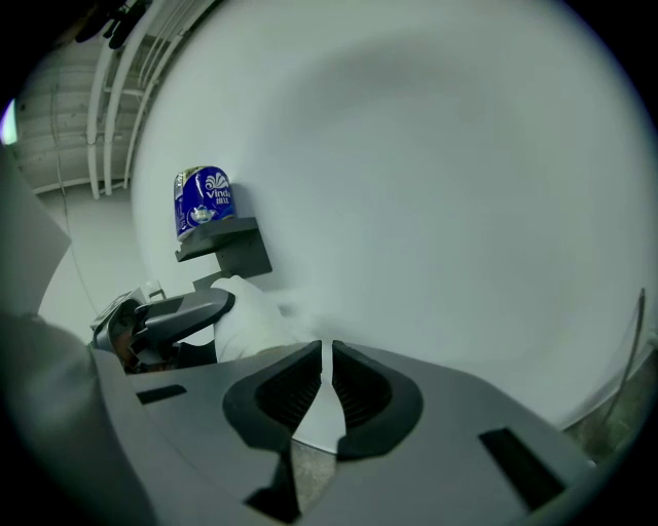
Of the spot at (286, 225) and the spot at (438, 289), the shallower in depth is the spot at (438, 289).
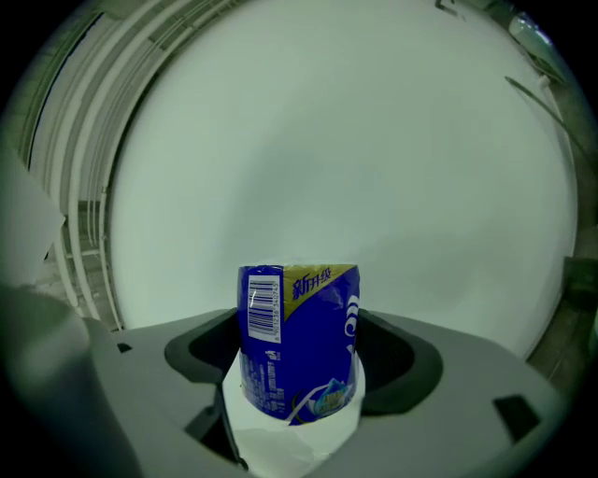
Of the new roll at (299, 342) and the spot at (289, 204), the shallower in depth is the new roll at (299, 342).
